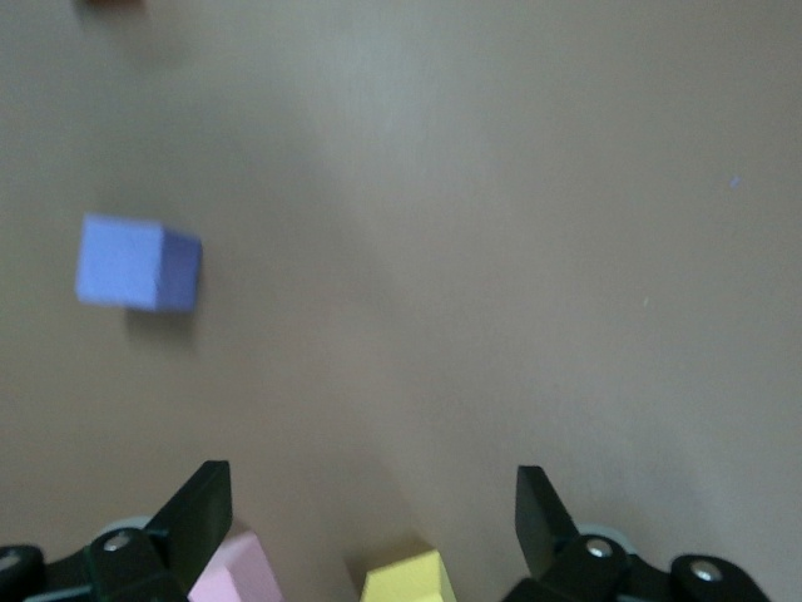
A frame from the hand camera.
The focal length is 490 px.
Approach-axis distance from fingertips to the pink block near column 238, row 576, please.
About 16.7 cm along the axis.
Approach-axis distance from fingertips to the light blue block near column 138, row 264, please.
About 18.4 cm along the axis.
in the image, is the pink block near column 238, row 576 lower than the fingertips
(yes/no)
Yes.
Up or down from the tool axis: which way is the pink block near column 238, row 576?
For pointing at the pink block near column 238, row 576, the required vertical shift in gripper coordinates is down.
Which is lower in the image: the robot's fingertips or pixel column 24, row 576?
In the image, pixel column 24, row 576 appears lower than the robot's fingertips.
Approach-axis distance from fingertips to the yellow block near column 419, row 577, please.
About 16.3 cm along the axis.
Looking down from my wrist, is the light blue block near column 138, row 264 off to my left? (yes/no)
Yes.
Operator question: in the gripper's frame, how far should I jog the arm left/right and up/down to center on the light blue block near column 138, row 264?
It's 17.8 cm to the left and 7.6 cm up.
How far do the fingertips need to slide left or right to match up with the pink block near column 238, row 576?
That's 10.8 cm to the left.
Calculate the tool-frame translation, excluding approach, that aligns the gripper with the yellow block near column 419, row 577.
Aligning the claw with the yellow block near column 419, row 577 in the gripper frame takes 2.0 cm to the right and 14.3 cm down.
